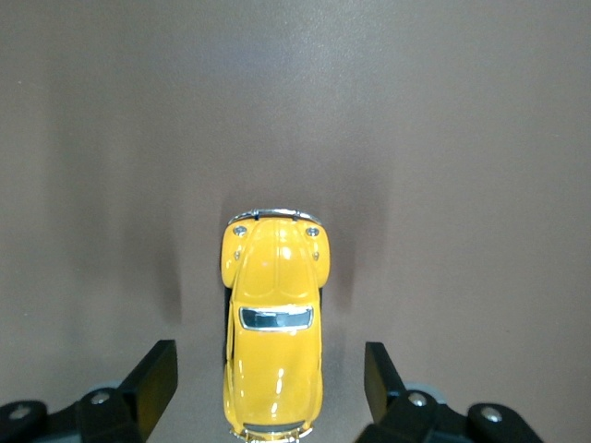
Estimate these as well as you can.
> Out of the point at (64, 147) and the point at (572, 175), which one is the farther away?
the point at (572, 175)
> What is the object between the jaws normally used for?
It is a toy car, normally used for play or display.
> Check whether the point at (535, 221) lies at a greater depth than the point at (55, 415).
yes
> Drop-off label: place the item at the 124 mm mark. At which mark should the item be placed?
It should be placed at the 124 mm mark.
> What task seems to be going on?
The gripper seems to be lined up to pick up or release the toy car.
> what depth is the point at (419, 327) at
0.184 m
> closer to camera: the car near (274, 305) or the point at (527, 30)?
the car near (274, 305)
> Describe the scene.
A yellow toy car with silver bumpers sits on a plain grey surface. Two black gripper fingers with metal screws reach in from the bottom, one on each side of the car. Nothing else is on the surface.
